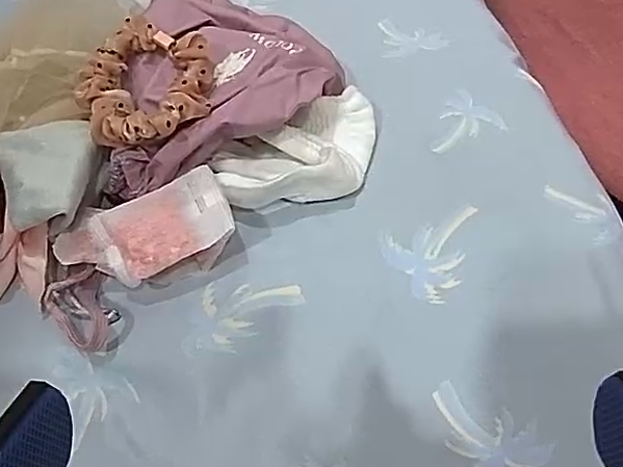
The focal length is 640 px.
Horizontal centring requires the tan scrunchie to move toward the right.
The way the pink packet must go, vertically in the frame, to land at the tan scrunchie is up.
